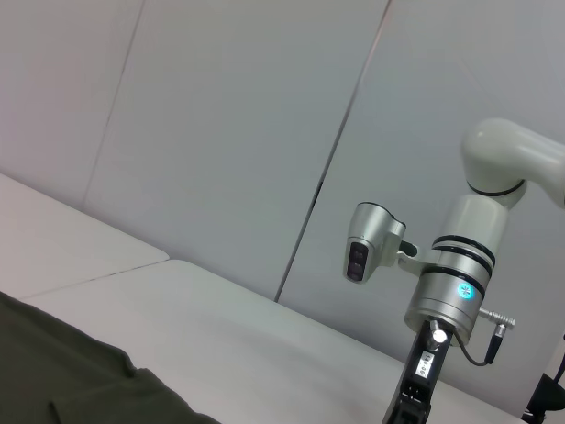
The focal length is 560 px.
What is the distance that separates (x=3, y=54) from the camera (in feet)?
3.293

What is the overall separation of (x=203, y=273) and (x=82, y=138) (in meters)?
0.326

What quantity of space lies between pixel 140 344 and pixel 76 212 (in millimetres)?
453

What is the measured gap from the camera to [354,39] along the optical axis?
0.828m

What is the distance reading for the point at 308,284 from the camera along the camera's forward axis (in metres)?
0.879

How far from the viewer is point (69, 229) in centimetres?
86.7

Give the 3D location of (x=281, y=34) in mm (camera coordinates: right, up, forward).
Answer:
(-2, 271, 859)

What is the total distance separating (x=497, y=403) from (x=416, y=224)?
11.00 inches

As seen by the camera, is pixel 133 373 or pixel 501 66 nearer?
pixel 133 373

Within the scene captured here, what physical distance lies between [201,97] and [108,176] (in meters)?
0.219

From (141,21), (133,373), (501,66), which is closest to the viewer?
(133,373)

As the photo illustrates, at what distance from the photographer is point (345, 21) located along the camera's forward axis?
83.0 cm

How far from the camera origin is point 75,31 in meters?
0.961

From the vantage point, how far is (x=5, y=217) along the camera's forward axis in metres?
0.816

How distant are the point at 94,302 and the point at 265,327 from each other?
236 millimetres

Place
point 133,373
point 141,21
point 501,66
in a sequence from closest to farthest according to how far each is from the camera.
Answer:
point 133,373 → point 501,66 → point 141,21

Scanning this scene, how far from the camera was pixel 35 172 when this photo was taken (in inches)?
39.71

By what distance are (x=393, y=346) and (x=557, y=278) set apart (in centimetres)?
24.6

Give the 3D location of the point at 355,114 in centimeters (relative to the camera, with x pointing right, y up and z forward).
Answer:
(10.8, 14.6, 83.7)

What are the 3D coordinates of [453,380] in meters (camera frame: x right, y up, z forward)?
(0.250, -0.247, 0.825)

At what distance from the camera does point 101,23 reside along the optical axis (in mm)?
946

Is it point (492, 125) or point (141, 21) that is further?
point (141, 21)

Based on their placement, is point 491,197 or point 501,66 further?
point 501,66
